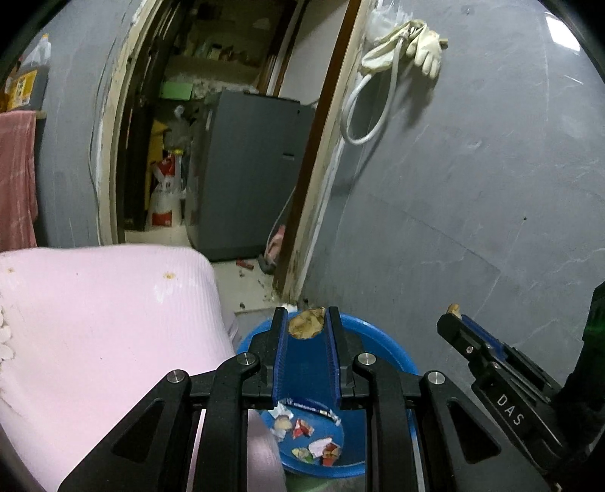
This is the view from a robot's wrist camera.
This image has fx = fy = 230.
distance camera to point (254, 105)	846 mm.
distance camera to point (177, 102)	1144 mm.
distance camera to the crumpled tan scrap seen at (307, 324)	119 mm.
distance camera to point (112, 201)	489 mm.
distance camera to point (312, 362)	424 mm.
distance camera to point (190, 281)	240 mm.
